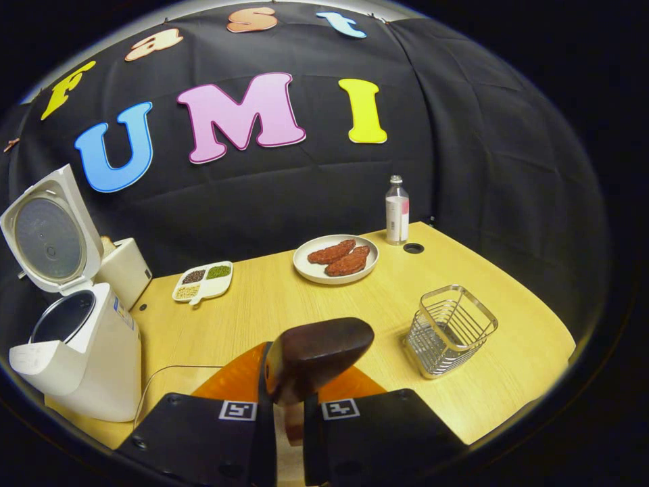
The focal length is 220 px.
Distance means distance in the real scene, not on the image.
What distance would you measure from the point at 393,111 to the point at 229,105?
0.61 meters

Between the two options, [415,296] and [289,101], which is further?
[289,101]

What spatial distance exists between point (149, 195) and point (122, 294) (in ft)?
1.18

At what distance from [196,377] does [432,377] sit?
35.4cm

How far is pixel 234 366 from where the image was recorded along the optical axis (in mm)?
97

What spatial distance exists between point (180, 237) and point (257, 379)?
2.177 ft

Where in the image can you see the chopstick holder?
[451,329]

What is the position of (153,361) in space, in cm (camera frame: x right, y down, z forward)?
(-30.2, 25.3, 24.7)

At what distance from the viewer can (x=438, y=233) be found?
61.4 cm

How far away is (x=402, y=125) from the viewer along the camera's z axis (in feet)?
2.35

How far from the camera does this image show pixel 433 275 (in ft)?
1.42

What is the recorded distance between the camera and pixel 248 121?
527 millimetres

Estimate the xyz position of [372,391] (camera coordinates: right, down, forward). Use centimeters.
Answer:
(2.9, 8.2, 8.2)

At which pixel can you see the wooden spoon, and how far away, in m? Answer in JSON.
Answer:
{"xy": [318, 352], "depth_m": 0.062}

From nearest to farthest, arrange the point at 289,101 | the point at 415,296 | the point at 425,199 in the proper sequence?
the point at 415,296
the point at 289,101
the point at 425,199

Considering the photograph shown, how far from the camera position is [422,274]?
1.456ft

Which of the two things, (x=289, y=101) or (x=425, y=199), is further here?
(x=425, y=199)

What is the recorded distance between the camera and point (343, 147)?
671 millimetres

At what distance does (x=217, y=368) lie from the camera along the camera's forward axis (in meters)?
0.26
